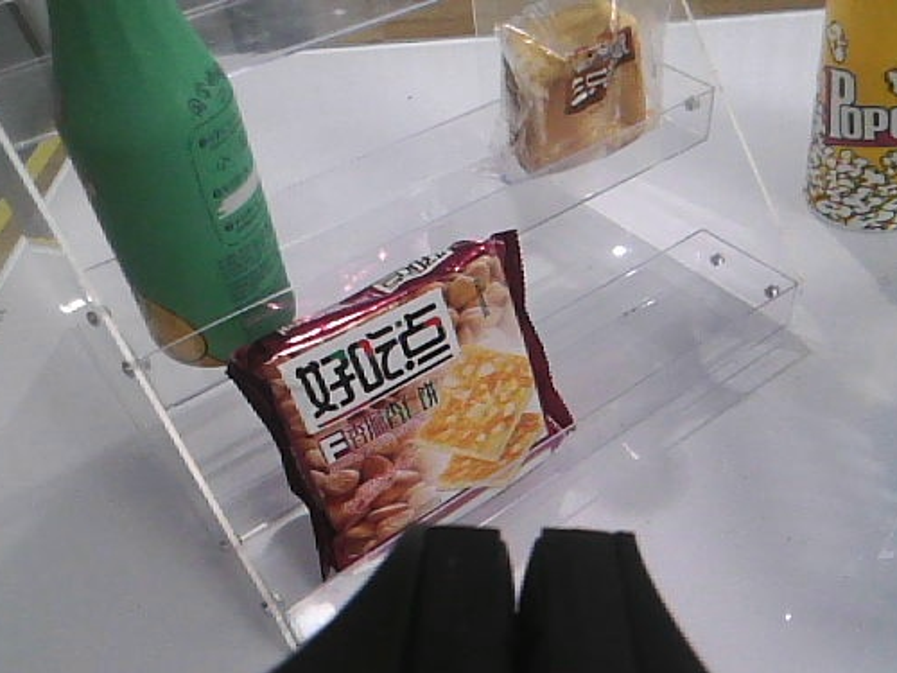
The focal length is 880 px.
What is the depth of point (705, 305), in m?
0.564
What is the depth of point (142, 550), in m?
0.452
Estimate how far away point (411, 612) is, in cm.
9.2
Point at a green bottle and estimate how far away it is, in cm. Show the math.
Pixel: (151, 130)
Edges: (92, 201), (244, 133)
Apparent size = √((244 - 92)² + (201 - 133)²) = 167 px
Physical size ≈ 6.3 cm
Distance = focal length × physical size / apparent size = 880 × 6.3 / 167 = 33.2 cm
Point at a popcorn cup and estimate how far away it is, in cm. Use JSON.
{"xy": [892, 52], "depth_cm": 51.4}
